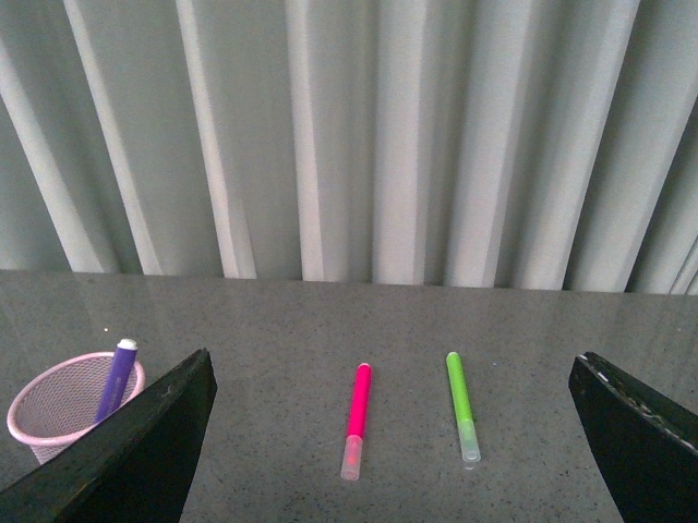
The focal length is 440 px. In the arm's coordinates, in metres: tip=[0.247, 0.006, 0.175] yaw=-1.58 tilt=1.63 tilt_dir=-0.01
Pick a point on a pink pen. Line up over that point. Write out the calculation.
Pink pen: pixel (362, 386)
Where the gripper would land: below the image
Offset right in the image ≈ -0.003 m
Offset up in the image ≈ 0.264 m
Image right, in the arm's axes = (cos(yaw), sin(yaw)) = (cos(-1.58), sin(-1.58)) = (-0.009, -1.000)
Image up, in the arm's axes = (-sin(yaw), cos(yaw)) = (1.000, -0.009)
Move = offset right × image right + offset up × image up = -0.003 × (-0.009, -1.000) + 0.264 × (1.000, -0.009) = (0.264, 0.001) m
Goal = tip + move = (0.247, 0.006) + (0.264, 0.001) = (0.511, 0.007) m
Distance to move = √(0.264² + 0.001²) = 0.264 m
Lined up to begin with (within 0.02 m)? 0.264 ≥ 0.02, so no
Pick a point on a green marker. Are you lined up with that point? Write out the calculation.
Green marker: pixel (461, 403)
Where the gripper would land: below the image
Offset right in the image ≈ 0.094 m
Offset up in the image ≈ 0.242 m
Image right, in the arm's axes = (cos(yaw), sin(yaw)) = (cos(-1.58), sin(-1.58)) = (-0.009, -1.000)
Image up, in the arm's axes = (-sin(yaw), cos(yaw)) = (1.000, -0.009)
Move = offset right × image right + offset up × image up = 0.094 × (-0.009, -1.000) + 0.242 × (1.000, -0.009) = (0.241, -0.096) m
Goal = tip + move = (0.247, 0.006) + (0.241, -0.096) = (0.488, -0.090) m
Distance to move = √(0.241² + (-0.096)²) = 0.259 m
Lined up (within 0.02 m)? 0.259 ≥ 0.02, so no
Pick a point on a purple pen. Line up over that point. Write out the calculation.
Purple pen: pixel (124, 354)
Where the gripper would land: below the image
Offset right in the image ≈ -0.170 m
Offset up in the image ≈ 0.162 m
Image right, in the arm's axes = (cos(yaw), sin(yaw)) = (cos(-1.58), sin(-1.58)) = (-0.009, -1.000)
Image up, in the arm's axes = (-sin(yaw), cos(yaw)) = (1.000, -0.009)
Move = offset right × image right + offset up × image up = -0.170 × (-0.009, -1.000) + 0.162 × (1.000, -0.009) = (0.164, 0.169) m
Goal = tip + move = (0.247, 0.006) + (0.164, 0.169) = (0.411, 0.175) m
Distance to move = √(0.164² + 0.169²) = 0.235 m
Lined up to begin with (within 0.02 m)? 0.235 ≥ 0.02, so no
